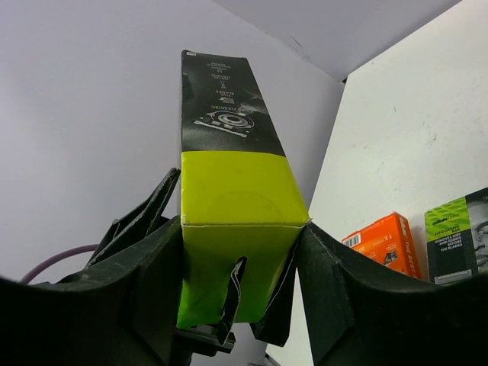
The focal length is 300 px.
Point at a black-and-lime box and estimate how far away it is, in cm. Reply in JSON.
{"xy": [456, 225], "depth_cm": 30.6}
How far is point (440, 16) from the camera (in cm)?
55.8
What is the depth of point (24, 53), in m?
0.557
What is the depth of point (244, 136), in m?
0.158
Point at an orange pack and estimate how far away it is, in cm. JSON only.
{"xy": [385, 242], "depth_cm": 39.2}
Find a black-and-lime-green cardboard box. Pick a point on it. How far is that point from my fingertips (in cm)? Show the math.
Where the fingertips would meet: at (236, 219), depth ≈ 14.9 cm
Black-and-lime-green cardboard box: at (245, 210), depth ≈ 12.1 cm
Forward = object depth − fingertip depth = 12.1 − 14.9 = -2.8 cm
Right of the fingertips ≈ 0.4 cm
Down from the fingertips ≈ -0.7 cm
Distance = √(forward² + right² + down²) = √((-2.8)² + 0.4² + (-0.7)²) = 2.9 cm
